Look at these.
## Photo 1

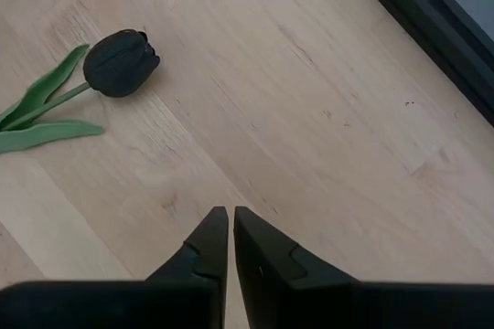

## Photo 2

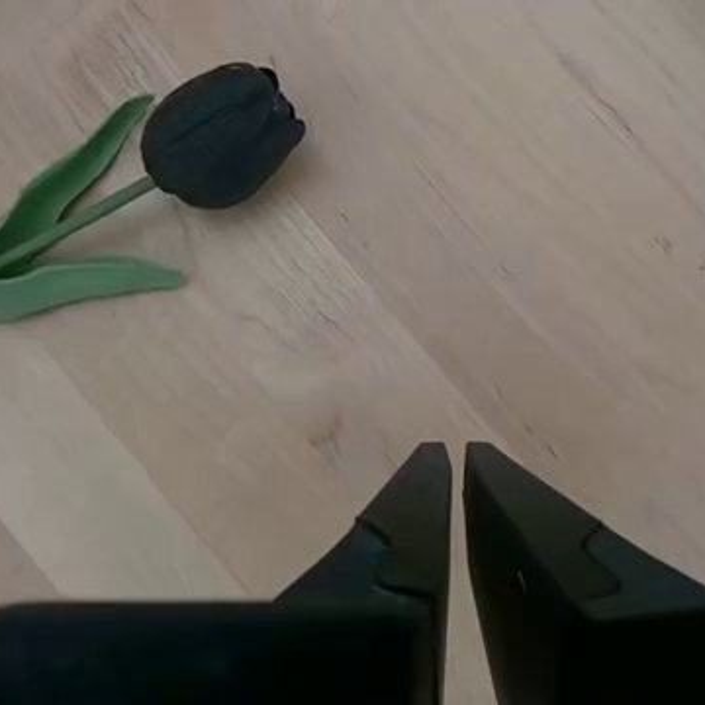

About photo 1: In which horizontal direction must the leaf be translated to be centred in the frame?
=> right
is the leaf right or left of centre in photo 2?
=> left
